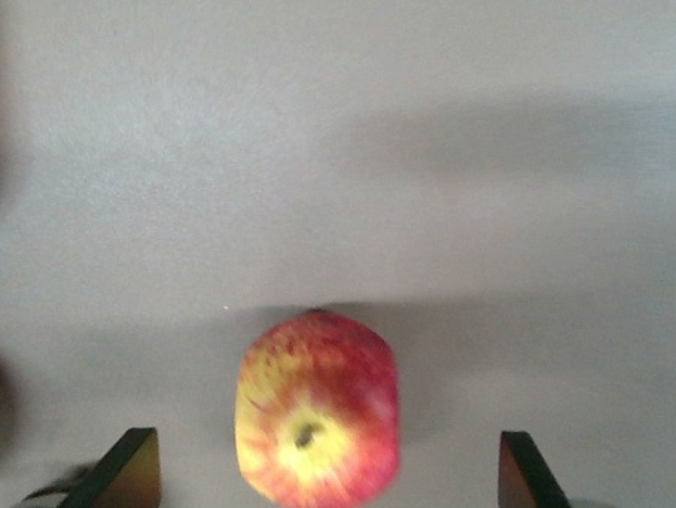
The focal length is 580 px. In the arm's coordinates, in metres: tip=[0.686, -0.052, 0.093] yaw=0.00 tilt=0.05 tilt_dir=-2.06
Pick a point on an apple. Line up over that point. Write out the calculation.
Apple: pixel (317, 411)
Spot straight below the gripper: (338, 408)
Gap right in the image ≈ -0.007 m
Gap up in the image ≈ -0.002 m
Image right, in the arm's axes = (cos(yaw), sin(yaw)) = (cos(0.00), sin(0.00)) = (1.000, 0.000)
Image up, in the arm's axes = (-sin(yaw), cos(yaw)) = (0.000, 1.000)
Move = gap right × image right + gap up × image up = -0.007 × (1.000, 0.000) + (-0.002) × (0.000, 1.000) = (-0.007, -0.002) m
Target = tip + move = (0.686, -0.052) + (-0.007, -0.002) = (0.679, -0.054) m
Length of the move = √((-0.007)² + (-0.002)²) = 0.007 m
Lined up before the move (within 0.02 m)? 0.007 < 0.02, so yes
